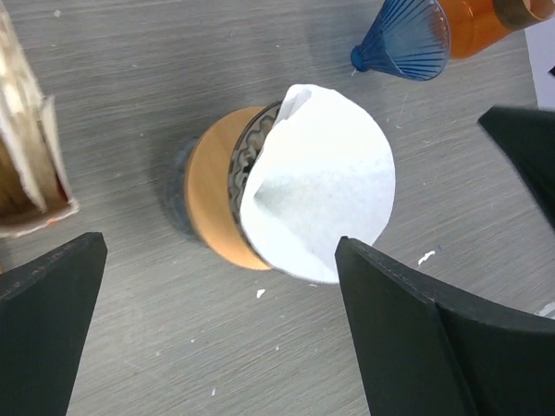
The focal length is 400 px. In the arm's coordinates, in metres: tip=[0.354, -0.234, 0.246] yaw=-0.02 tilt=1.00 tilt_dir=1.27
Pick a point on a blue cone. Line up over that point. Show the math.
Blue cone: pixel (402, 50)
Where the gripper would land: (122, 233)
Offset right in the image: about 0.288 m
Offset up in the image: about 0.198 m
Image right, in the arm's axes = (cos(yaw), sin(yaw)) = (cos(-0.02), sin(-0.02)) = (1.000, -0.020)
Image up, in the arm's axes = (-sin(yaw), cos(yaw)) = (0.020, 1.000)
Move = offset right * image right + offset up * image up = 0.288 * (1.000, -0.020) + 0.198 * (0.020, 1.000) = (0.292, 0.192) m
New position = tip + move = (0.354, -0.234) + (0.292, 0.192) = (0.646, -0.042) m
Distance to move = sqrt(0.292^2 + 0.192^2) = 0.349 m
Lined up to begin with (within 0.02 m)? 0.349 >= 0.02, so no
